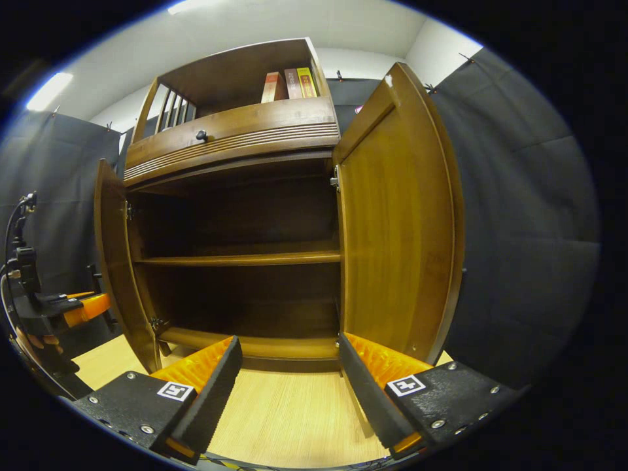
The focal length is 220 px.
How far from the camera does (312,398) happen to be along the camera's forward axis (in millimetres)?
376

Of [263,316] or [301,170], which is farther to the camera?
[263,316]

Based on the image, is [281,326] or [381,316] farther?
[281,326]

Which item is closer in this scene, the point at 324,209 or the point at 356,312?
the point at 356,312

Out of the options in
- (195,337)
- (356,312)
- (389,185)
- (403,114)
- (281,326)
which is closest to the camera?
(403,114)

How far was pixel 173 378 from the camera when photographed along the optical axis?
0.217 ft

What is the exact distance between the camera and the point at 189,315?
667 millimetres

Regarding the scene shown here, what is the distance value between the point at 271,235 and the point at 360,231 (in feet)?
1.802

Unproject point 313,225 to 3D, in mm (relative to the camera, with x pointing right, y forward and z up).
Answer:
(0, 796, 44)

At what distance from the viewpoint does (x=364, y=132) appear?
215 millimetres

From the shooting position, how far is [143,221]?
496mm

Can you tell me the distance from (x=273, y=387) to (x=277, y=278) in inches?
19.80

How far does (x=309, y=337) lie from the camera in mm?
562

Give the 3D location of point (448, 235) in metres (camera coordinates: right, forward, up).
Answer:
(0.085, 0.111, 0.000)

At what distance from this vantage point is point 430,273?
5.23 inches

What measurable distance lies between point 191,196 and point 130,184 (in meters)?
0.344

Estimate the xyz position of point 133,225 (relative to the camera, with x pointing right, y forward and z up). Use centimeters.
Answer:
(-53.0, 45.2, 4.0)

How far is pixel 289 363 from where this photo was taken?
547mm

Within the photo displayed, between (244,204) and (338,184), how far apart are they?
51.0 centimetres

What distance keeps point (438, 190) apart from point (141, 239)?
0.712m

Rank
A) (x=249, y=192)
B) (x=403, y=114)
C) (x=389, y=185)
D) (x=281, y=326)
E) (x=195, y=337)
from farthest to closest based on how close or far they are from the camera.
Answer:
1. (x=249, y=192)
2. (x=281, y=326)
3. (x=195, y=337)
4. (x=389, y=185)
5. (x=403, y=114)

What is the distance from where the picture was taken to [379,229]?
23.3cm

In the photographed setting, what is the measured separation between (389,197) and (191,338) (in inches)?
26.58
